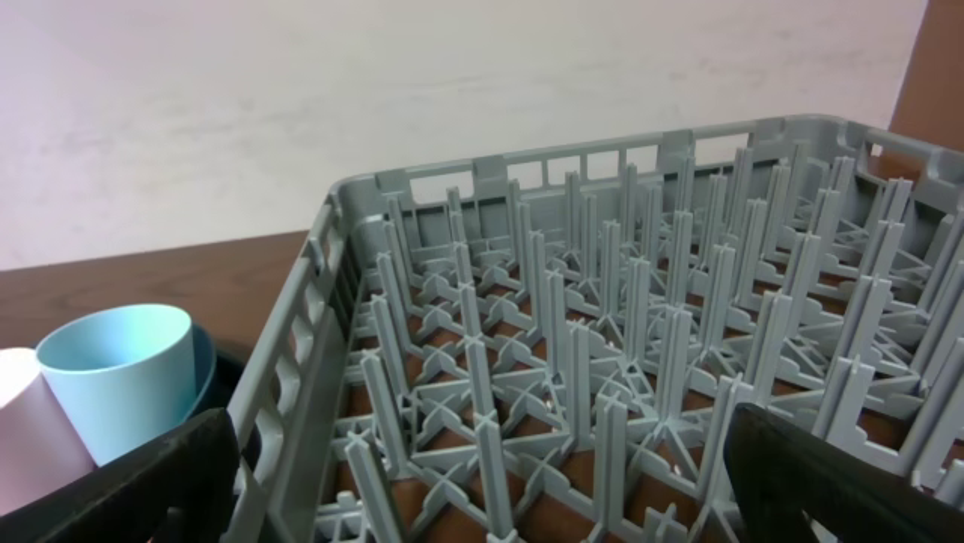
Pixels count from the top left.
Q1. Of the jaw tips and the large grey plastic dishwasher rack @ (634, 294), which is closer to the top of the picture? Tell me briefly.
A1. The large grey plastic dishwasher rack @ (634, 294) is nearer the top of the picture than the jaw tips.

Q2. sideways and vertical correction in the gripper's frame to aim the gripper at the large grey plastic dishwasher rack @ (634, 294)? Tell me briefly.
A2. Shift 10.1 cm to the right and 7.7 cm down.

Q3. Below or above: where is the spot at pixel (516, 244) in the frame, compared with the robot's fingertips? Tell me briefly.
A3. In the frame, the spot at pixel (516, 244) is above the robot's fingertips.

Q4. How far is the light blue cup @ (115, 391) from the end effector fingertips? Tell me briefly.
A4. The gap is 25.7 cm.

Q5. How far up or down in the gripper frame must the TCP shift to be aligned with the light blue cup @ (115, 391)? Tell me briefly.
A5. Move the gripper 9.7 cm down.

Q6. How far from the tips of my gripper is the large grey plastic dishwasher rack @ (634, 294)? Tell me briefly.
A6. That's about 24.8 cm.

